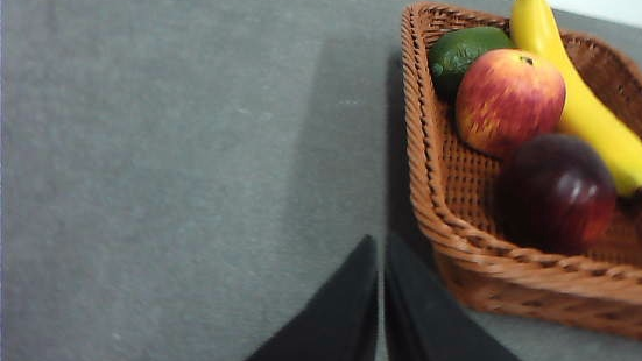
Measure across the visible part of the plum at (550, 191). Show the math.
Physical span ≈ 6.4 cm
Endpoints: (496, 177), (614, 209)
Apparent span = √((614 − 496)² + (209 − 177)²) = 122 px
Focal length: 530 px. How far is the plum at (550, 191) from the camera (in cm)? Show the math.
Depth = focal length × physical span / apparent span = 530 × 6.4 / 122 = 27.8 cm
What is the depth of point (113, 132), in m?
0.315
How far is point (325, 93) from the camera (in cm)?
40.8
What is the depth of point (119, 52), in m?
0.388
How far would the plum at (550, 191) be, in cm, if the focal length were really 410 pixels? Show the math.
Depth = focal length × physical span / apparent span = 410 × 6.4 / 122 = 21.5 cm
